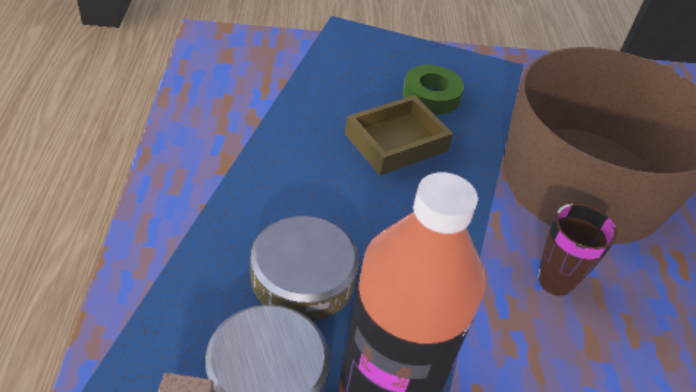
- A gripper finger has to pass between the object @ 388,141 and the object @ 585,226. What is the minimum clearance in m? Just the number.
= 0.151
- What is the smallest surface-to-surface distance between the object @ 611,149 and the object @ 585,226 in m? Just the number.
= 0.027
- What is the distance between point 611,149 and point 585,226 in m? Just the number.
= 0.187
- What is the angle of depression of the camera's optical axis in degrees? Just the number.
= 46
